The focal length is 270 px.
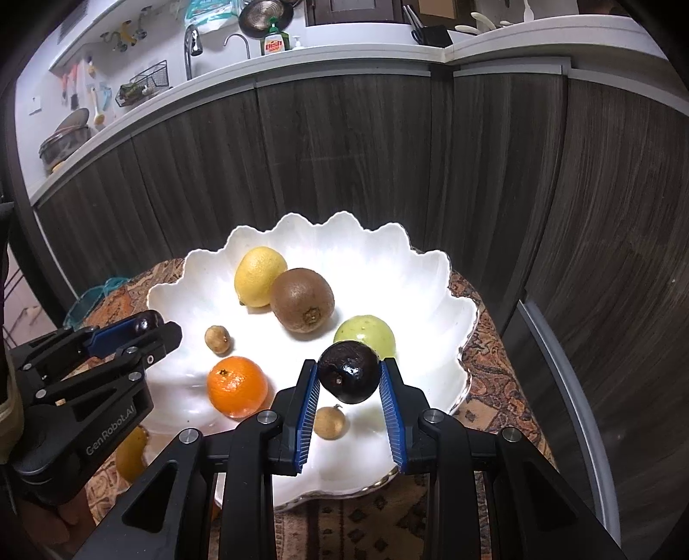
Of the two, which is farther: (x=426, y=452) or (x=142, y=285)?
(x=142, y=285)

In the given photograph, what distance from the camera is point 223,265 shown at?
273 mm

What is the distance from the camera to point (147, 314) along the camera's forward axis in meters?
0.14

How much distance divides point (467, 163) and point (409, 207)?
22.0 centimetres

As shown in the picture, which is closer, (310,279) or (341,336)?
(341,336)

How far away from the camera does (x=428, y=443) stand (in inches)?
2.60

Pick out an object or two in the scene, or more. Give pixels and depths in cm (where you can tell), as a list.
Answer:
- lemon [259, 277]: 24.1 cm
- white scalloped bowl [422, 275]: 22.1 cm
- kiwi [303, 300]: 21.2 cm
- green fruit [365, 335]

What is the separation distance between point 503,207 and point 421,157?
0.29 metres

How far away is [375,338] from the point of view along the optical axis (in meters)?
0.18

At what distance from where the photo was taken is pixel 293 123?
505mm

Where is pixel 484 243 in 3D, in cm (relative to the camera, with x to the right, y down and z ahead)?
(25.5, -10.0, 44.6)

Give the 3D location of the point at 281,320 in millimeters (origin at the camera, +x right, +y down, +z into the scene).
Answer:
(-57, 21, 223)

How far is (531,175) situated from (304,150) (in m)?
0.49

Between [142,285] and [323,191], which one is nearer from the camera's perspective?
[142,285]

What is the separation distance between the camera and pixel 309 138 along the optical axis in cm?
53.3

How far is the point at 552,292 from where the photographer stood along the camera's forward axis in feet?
0.88

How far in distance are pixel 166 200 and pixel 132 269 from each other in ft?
1.20

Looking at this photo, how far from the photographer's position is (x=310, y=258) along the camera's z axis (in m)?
0.29
